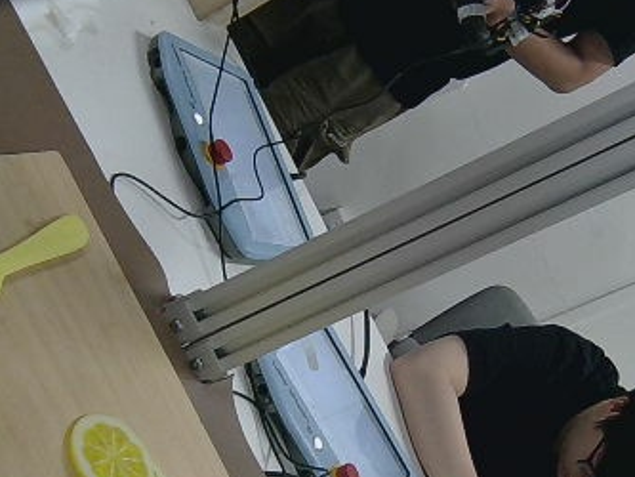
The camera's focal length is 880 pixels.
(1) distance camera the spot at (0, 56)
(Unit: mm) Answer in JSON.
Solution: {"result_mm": 648}
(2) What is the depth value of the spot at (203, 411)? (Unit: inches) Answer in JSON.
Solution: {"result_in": 25.5}
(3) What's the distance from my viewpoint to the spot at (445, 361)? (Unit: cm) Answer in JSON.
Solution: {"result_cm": 133.3}
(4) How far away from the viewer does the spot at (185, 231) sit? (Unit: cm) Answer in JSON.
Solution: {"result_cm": 98.0}
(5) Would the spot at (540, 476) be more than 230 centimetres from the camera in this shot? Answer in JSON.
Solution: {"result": false}
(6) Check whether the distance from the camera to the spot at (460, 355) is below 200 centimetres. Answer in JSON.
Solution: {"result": true}
